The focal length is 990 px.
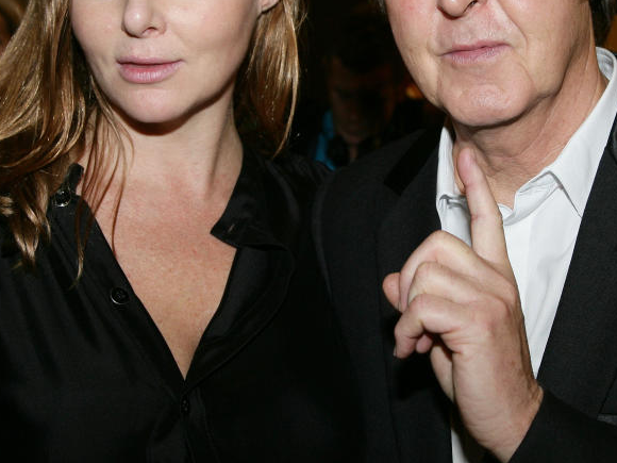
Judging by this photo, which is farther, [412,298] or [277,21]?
[277,21]

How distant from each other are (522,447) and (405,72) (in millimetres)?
3160

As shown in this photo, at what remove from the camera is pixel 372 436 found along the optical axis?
5.06 feet

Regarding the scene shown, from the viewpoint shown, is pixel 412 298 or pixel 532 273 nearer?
pixel 412 298

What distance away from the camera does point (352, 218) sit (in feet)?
5.53

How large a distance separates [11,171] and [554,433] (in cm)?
88

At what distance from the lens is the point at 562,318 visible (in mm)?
1325

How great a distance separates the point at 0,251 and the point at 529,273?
784mm

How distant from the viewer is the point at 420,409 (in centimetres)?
146

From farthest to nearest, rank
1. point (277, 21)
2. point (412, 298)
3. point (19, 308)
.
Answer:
point (277, 21)
point (19, 308)
point (412, 298)

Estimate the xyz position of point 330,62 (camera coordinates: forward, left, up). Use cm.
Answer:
(400, -9, 69)

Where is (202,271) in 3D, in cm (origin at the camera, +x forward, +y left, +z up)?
(159, 17, -6)

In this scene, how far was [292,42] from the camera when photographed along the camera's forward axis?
1854 mm

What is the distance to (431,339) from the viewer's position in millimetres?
1227

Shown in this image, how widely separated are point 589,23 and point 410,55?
0.30 metres

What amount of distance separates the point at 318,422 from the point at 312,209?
41 centimetres

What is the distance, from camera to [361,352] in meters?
1.58

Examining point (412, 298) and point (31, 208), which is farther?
point (31, 208)

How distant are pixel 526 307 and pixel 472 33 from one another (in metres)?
0.41

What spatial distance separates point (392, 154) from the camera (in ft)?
5.84

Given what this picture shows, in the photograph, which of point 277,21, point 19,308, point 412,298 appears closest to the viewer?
point 412,298

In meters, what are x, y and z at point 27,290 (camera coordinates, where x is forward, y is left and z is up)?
(1.46, 0.41, -0.08)

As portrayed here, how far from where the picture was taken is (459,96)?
1422 mm
